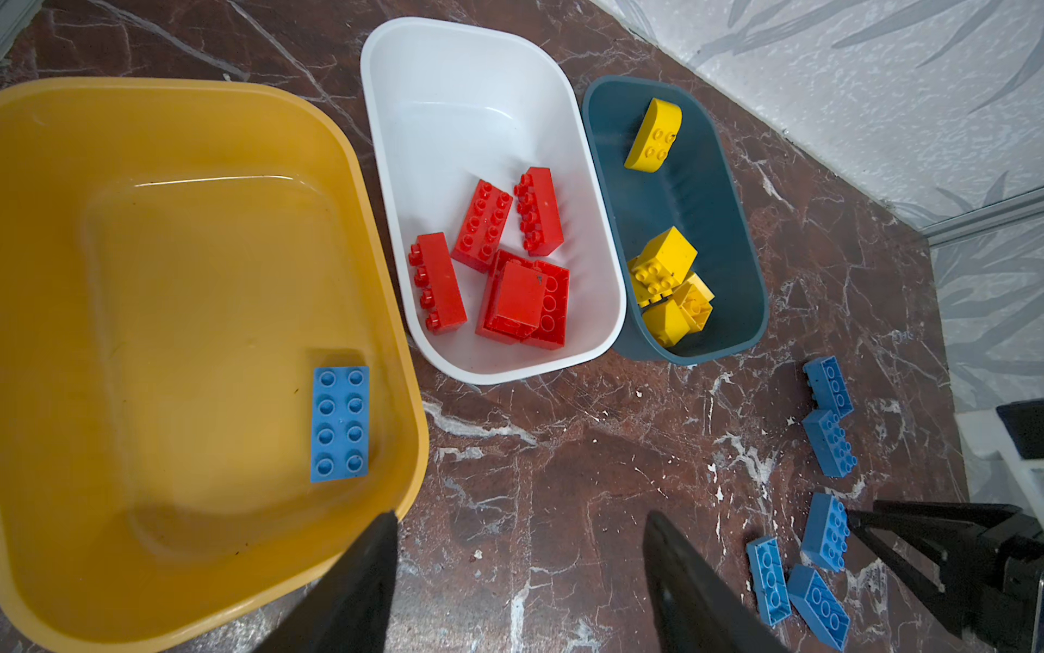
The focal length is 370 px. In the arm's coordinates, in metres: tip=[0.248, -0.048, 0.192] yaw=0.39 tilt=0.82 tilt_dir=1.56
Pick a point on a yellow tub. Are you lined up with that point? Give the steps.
Yellow tub: at (170, 254)
Going straight down, the gripper lands at: (413, 472)
Gap right in the picture ≈ -0.155 m
Gap up in the picture ≈ 0.123 m
Picture right, in the arm's axes = (cos(yaw), sin(yaw)) = (cos(0.39), sin(0.39)) = (0.925, 0.380)
Picture up, in the arm's axes = (-sin(yaw), cos(yaw)) = (-0.380, 0.925)
Move = gap right · picture right + gap up · picture up = -0.155 · (0.925, 0.380) + 0.123 · (-0.380, 0.925) = (-0.190, 0.055) m
Target = tip + move = (0.248, -0.048) + (-0.190, 0.055) = (0.058, 0.007) m
Length of the move = √((-0.190)² + 0.055²) = 0.198 m
Lined up (within 0.02 m)? 0.198 ≥ 0.02, so no
